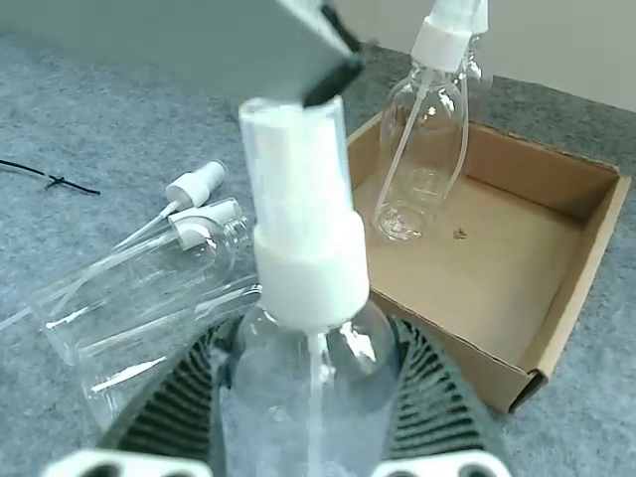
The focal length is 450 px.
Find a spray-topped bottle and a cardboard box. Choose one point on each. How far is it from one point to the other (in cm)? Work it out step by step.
Spray-topped bottle: pixel (420, 159), depth ~ 23.7 cm
Cardboard box: pixel (498, 278), depth ~ 25.4 cm
Gap across the image ~ 8.0 cm
Depth gap = 25.4 - 23.7 = 1.7 cm
Total distance = sqrt(gap across the image**2 + depth gap**2) = sqrt(8.0**2 + 1.7**2) = 8.2 cm
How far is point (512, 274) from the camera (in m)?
0.26
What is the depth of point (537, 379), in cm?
17.6
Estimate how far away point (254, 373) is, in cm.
10.3
